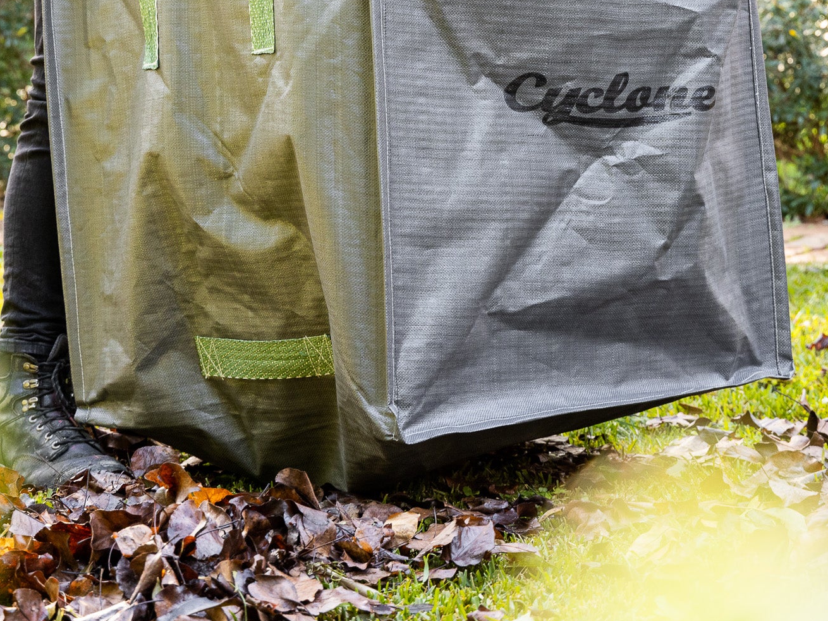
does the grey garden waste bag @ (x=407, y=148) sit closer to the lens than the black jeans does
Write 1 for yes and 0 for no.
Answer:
1
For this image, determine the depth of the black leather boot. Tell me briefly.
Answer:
Looks like 2.39 m.
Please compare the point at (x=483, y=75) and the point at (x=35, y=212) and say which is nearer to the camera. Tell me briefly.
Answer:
It's the point at (x=483, y=75).
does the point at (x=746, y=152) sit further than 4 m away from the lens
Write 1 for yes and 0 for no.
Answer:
0
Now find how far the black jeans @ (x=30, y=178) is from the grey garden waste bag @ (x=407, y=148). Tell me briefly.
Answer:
~0.72 m
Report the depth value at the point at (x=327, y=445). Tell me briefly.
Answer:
Around 2.18 m.
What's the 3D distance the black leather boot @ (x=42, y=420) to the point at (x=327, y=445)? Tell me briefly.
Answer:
Roughly 0.46 m in a straight line.
